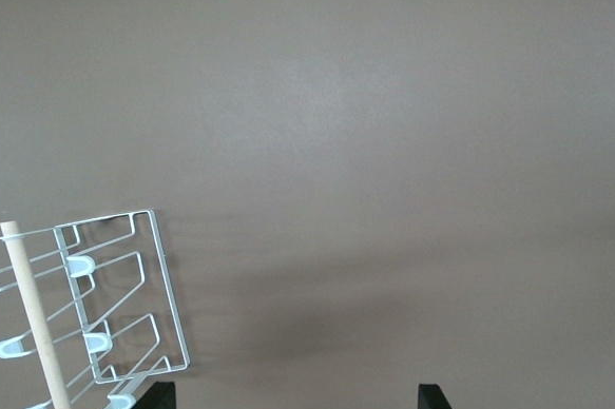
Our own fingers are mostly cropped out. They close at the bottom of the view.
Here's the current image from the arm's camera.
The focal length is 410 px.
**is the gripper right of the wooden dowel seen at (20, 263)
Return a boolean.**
true

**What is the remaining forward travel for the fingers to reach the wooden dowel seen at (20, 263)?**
around 207 mm

